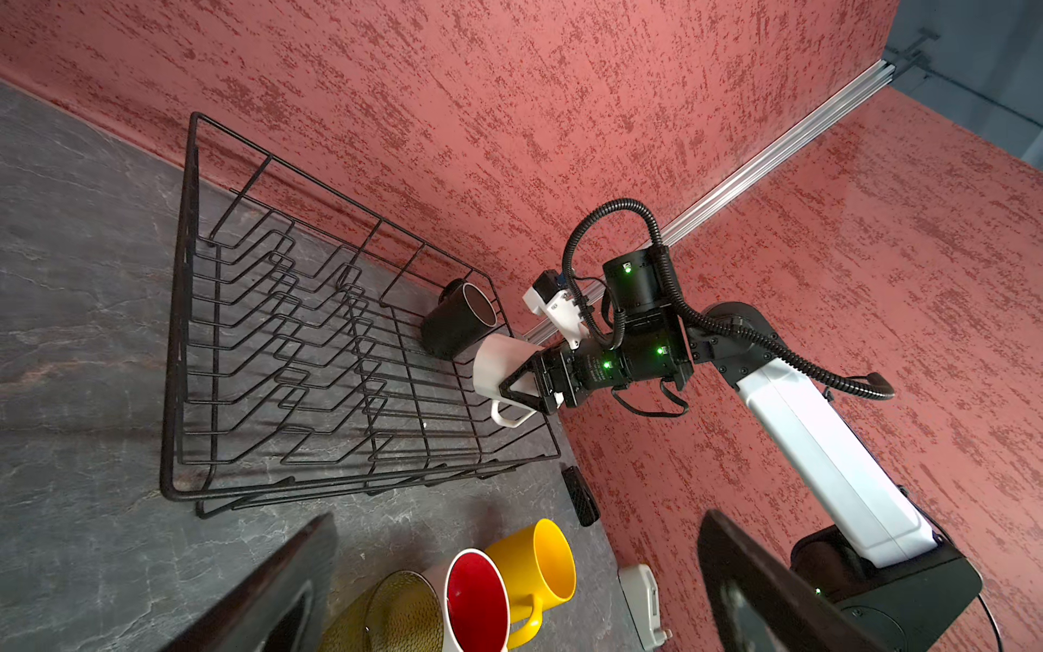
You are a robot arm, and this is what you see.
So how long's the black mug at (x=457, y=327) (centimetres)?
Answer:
13 cm
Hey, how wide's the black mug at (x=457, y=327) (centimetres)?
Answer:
8 cm
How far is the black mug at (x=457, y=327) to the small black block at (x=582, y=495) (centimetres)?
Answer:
42 cm
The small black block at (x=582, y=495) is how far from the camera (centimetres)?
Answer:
73 cm
